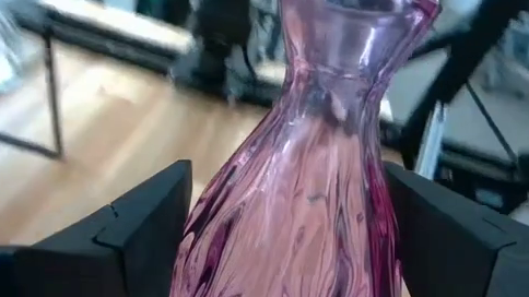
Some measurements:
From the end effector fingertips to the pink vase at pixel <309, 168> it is 2.3cm.
